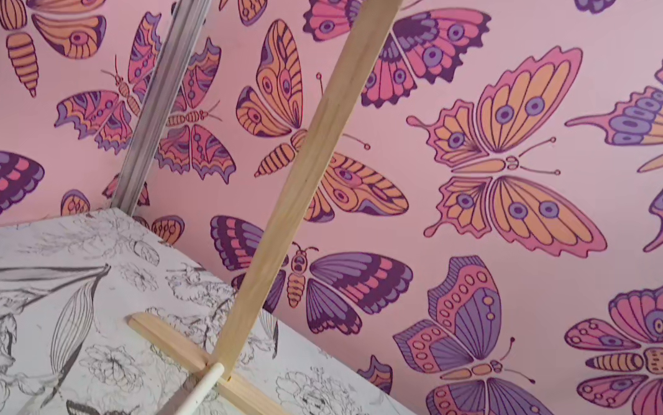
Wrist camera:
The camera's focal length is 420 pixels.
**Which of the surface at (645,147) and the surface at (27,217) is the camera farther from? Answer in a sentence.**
The surface at (645,147) is further away.

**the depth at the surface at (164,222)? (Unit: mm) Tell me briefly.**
721 millimetres, roughly.

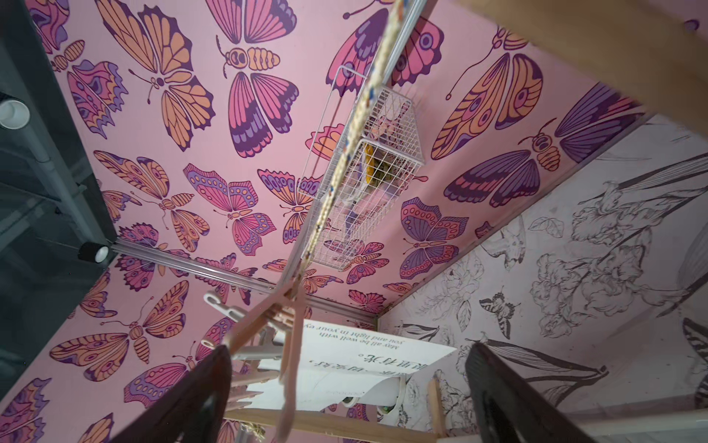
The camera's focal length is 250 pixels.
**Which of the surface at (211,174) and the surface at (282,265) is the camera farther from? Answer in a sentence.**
The surface at (282,265) is further away.

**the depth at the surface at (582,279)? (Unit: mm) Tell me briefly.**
390 millimetres, roughly.

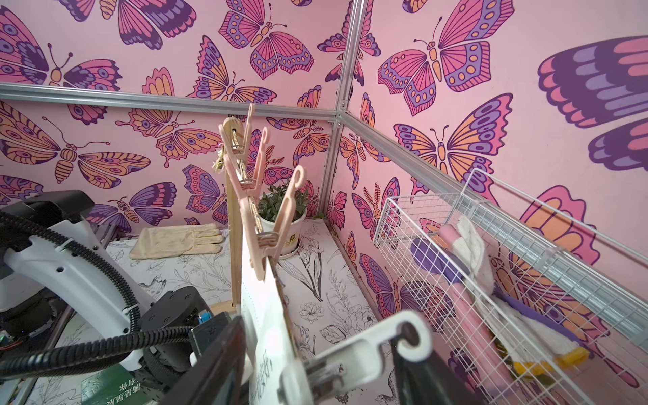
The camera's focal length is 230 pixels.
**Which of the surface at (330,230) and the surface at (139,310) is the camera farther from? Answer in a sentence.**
The surface at (330,230) is further away.

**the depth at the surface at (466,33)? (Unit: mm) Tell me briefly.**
395 millimetres, roughly.

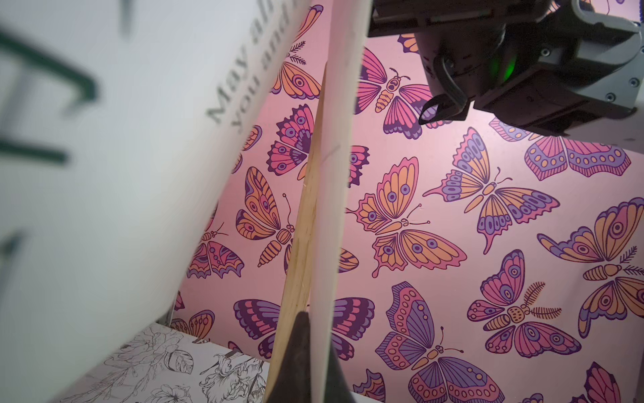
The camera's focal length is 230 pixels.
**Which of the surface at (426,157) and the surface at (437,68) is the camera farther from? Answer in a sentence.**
The surface at (426,157) is further away.

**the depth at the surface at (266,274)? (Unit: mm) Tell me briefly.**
535 millimetres, roughly.

